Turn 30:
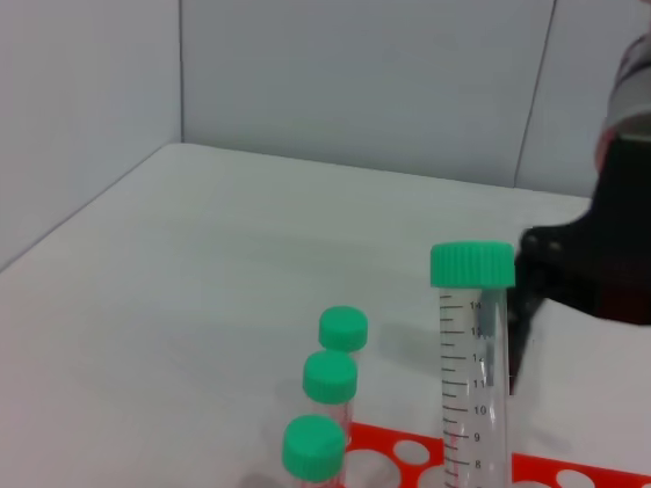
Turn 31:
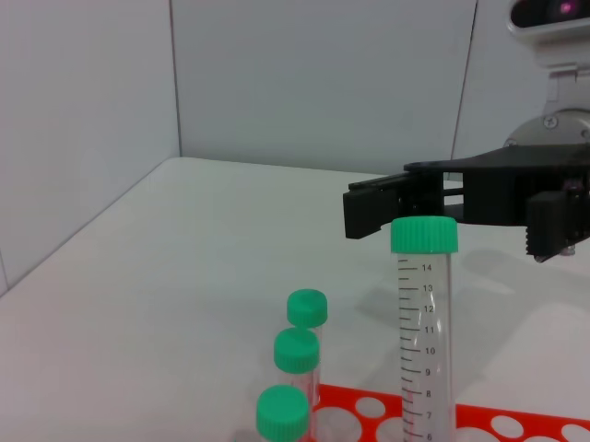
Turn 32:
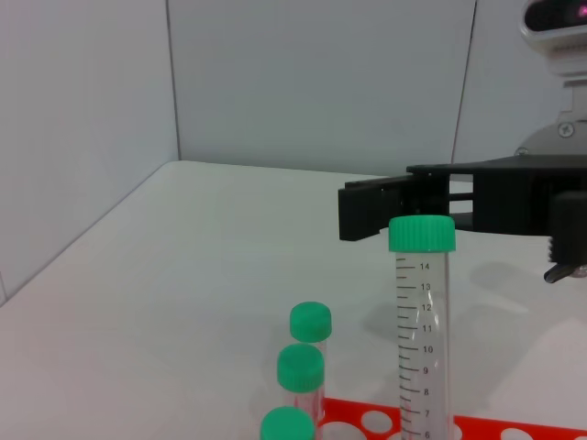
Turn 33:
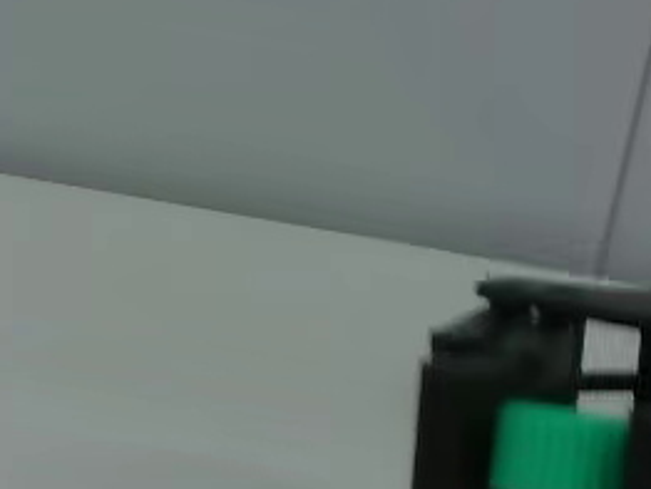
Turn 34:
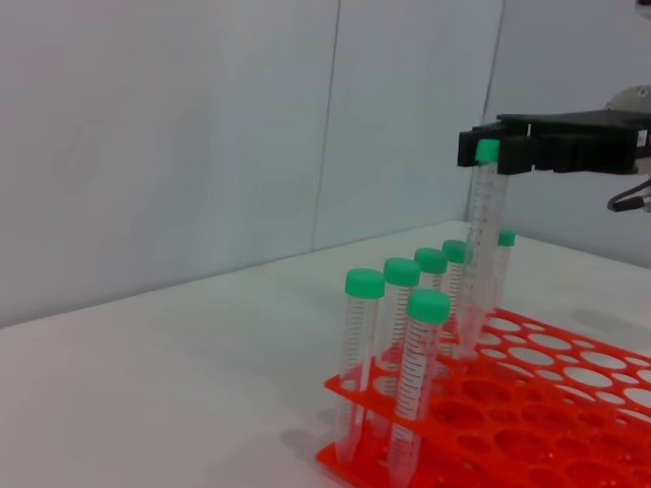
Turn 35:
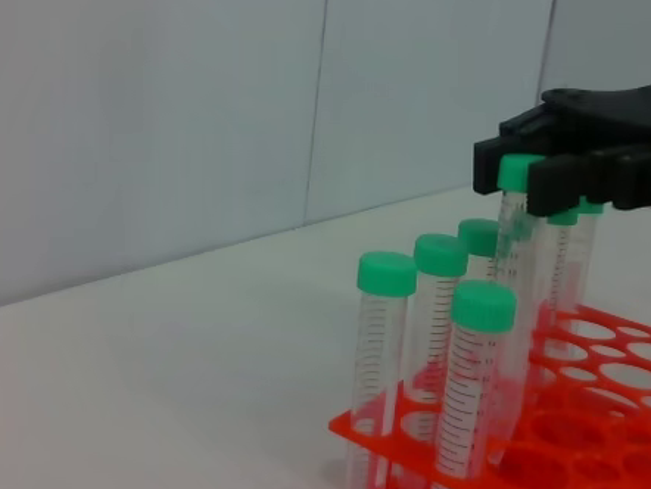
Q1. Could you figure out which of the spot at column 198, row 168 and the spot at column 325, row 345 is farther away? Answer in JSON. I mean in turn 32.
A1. {"estimate": "spot at column 198, row 168"}

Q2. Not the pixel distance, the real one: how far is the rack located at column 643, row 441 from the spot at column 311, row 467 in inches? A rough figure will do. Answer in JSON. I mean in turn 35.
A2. {"estimate_in": 6}

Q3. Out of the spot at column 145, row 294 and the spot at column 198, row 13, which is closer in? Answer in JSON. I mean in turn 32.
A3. {"estimate": "spot at column 145, row 294"}

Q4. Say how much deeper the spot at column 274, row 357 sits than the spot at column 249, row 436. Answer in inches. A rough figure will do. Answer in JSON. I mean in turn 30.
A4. {"estimate_in": 3}

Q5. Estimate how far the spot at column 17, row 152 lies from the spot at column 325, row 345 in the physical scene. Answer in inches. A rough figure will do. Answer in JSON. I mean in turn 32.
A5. {"estimate_in": 13}

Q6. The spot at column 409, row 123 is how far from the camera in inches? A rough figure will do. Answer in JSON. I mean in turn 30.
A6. {"estimate_in": 31}

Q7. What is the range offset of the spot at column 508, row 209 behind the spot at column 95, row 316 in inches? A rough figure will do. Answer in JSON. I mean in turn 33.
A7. {"estimate_in": 5}

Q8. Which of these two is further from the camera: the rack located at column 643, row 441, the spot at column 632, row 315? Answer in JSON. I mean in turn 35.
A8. {"estimate": "spot at column 632, row 315"}

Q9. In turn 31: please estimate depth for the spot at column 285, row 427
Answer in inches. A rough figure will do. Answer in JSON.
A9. {"estimate_in": 8}

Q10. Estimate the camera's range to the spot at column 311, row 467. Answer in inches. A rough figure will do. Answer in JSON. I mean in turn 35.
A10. {"estimate_in": 16}

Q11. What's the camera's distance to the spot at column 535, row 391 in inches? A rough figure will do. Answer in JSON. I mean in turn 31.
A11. {"estimate_in": 16}

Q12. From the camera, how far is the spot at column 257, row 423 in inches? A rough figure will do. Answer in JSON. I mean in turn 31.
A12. {"estimate_in": 9}

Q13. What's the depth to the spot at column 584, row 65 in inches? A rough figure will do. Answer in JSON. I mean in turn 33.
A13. {"estimate_in": 30}

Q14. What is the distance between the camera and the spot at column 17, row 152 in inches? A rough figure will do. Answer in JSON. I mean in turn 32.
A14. {"estimate_in": 19}

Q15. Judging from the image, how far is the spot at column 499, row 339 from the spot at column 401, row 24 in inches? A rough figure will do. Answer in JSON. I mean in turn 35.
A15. {"estimate_in": 20}

